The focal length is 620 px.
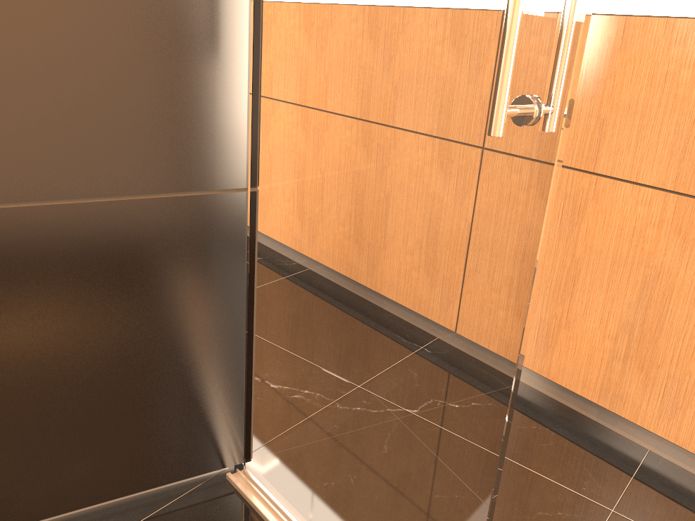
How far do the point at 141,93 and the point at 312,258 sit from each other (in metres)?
0.54

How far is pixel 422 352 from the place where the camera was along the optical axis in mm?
1237

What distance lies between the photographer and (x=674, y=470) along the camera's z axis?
7.09 ft

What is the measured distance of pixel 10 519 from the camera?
1.63m

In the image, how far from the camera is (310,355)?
1.54 meters

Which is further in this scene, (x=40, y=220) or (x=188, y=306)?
(x=188, y=306)

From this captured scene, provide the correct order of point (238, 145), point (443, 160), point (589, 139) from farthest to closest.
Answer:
point (589, 139) → point (238, 145) → point (443, 160)

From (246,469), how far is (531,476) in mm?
939

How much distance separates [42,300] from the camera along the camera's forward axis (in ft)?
4.85

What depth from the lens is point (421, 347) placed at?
1238 mm

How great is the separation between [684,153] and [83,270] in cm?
177

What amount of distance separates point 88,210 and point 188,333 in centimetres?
43

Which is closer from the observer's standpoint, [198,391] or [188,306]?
[188,306]

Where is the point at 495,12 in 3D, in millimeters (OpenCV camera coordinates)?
(231, -387, 976)

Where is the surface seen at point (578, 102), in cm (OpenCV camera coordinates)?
(80, -55, 218)

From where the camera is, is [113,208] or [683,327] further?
[683,327]

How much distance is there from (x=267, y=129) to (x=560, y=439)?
61.9 inches

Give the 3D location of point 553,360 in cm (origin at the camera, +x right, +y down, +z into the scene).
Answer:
(81, 39, 244)

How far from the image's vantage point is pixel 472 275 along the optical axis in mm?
1106

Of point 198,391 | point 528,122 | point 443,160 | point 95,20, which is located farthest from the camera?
point 198,391

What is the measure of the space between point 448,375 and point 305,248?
0.48 metres

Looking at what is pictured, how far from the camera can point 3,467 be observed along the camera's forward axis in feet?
5.16

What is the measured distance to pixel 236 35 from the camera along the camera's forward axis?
1.49 meters
